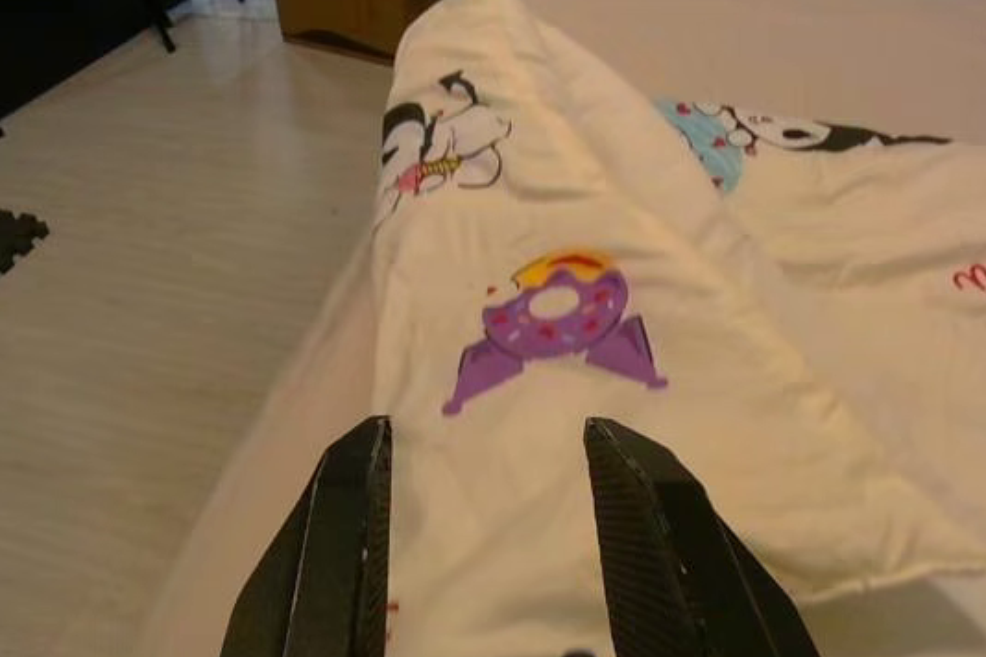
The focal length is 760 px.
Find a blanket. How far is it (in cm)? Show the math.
Location: (573, 268)
Endpoints: (375, 387), (918, 377)
Size in the image = sqrt((918 - 375)**2 + (387 - 377)**2) = 543 px
Actual size ~ 33.6 cm
Distance = focal length * actual size / size in the image = 760 * 33.6 / 543 = 47.0 cm
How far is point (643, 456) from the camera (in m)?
0.098
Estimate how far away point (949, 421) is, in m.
0.449
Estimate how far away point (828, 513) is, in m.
0.293
